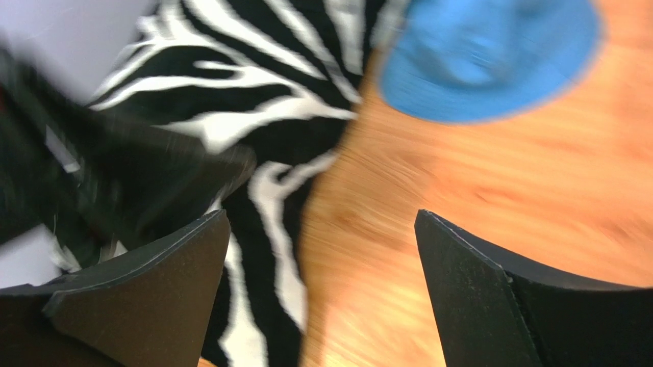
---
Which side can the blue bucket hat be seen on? Right.
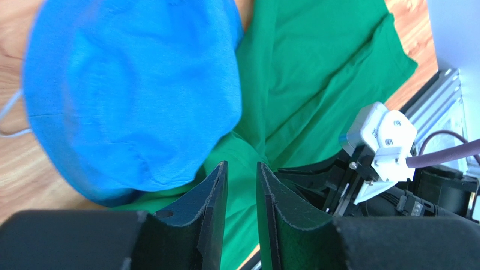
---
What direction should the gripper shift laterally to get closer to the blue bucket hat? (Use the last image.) Left.
